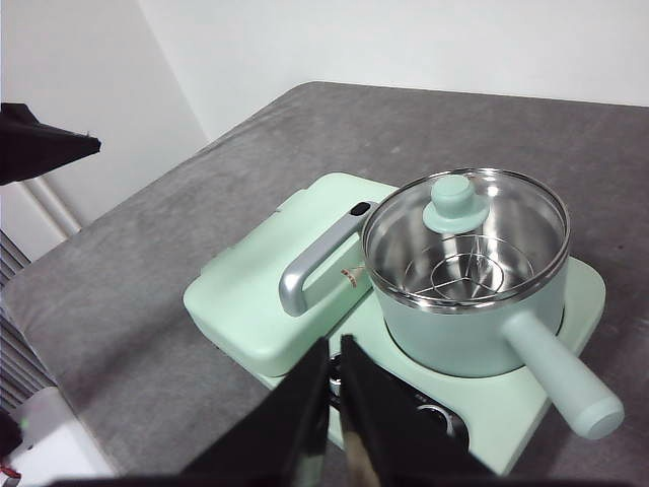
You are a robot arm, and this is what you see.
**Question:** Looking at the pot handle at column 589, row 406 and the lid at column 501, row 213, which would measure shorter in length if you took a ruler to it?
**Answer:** The pot handle.

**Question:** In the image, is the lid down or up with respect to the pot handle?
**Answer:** Up.

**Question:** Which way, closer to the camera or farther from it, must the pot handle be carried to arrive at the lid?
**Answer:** Farther.

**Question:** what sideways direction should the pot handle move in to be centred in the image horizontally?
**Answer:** Left.

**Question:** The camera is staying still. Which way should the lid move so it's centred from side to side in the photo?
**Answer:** Left.

